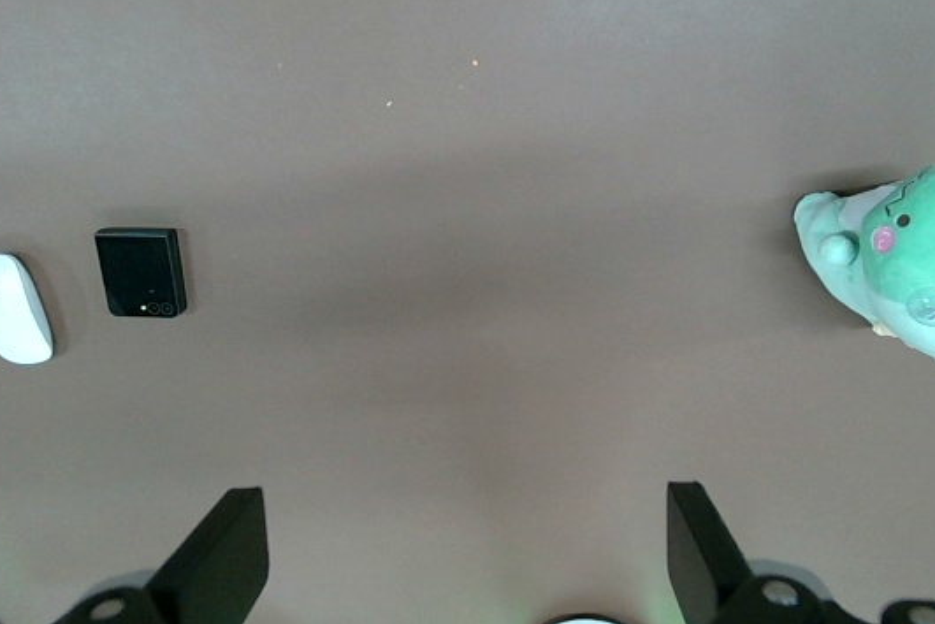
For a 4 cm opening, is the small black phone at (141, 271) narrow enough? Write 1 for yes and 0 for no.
0
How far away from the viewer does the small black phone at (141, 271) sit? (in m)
Looks like 0.628 m.
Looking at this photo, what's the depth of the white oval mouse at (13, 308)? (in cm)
Close to 65.3 cm.
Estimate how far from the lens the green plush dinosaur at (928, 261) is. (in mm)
I'd estimate 401 mm.
